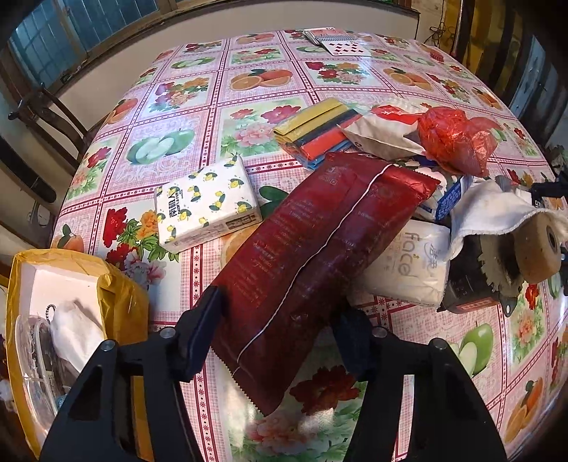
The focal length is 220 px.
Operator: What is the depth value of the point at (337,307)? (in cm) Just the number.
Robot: 9.4
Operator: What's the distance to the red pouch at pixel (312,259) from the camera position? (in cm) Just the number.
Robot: 10.3
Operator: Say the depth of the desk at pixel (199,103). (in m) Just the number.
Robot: 0.241
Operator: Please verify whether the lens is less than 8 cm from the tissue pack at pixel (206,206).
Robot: No
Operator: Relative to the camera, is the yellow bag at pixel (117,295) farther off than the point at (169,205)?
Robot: No
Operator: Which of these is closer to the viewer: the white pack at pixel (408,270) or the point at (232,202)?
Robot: white pack at pixel (408,270)
